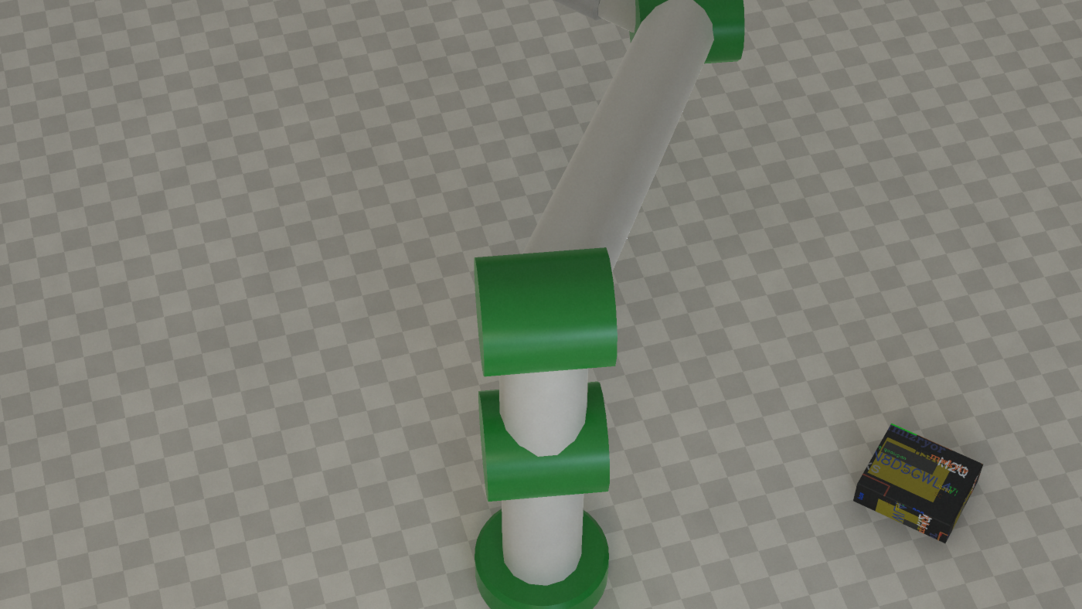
Prompt: Width across the box, please. Spell it out.
Response: Nine centimetres.

